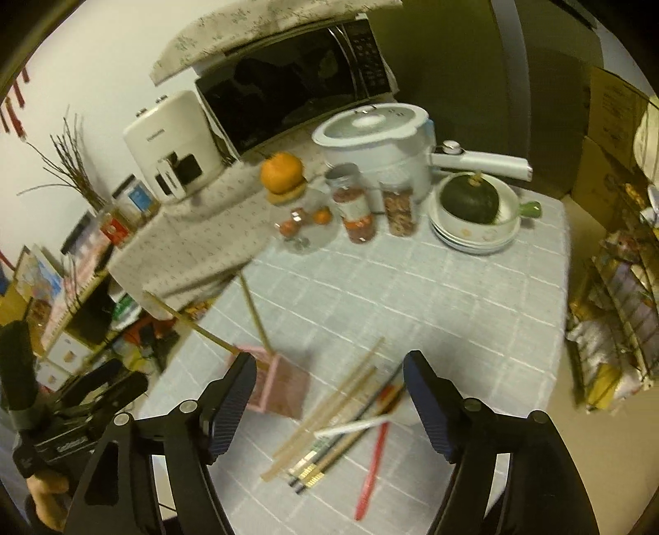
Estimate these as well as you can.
Query: I want to know how far the spot at pixel (443,484) is from the spot at pixel (526,244). Measure in millimeters. Return JSON.
Result: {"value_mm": 403}
Query: Let me check the distance from the spot at pixel (235,488) to the spot at pixel (311,247). Measure in millimeters. Return JSON.
Result: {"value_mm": 470}
Query: In this picture, how far from the camera is the spot at pixel (235,488) (millimeters)? Return JSON.
Result: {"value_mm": 279}
